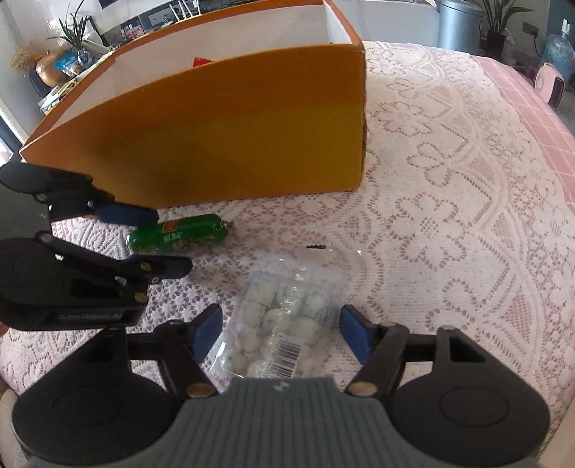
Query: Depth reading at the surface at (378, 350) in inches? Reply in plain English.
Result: I'd estimate 2.9 inches.
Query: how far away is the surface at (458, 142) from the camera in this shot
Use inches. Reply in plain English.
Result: Approximately 8.8 inches.
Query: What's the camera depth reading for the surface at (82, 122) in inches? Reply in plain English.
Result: It's roughly 5.6 inches from the lens.
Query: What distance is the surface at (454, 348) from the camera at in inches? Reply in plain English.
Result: It's roughly 2.9 inches from the lens.
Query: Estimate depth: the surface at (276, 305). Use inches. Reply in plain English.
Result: Roughly 6.2 inches from the viewpoint.
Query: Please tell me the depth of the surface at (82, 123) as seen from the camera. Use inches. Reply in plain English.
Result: Its depth is about 5.6 inches.
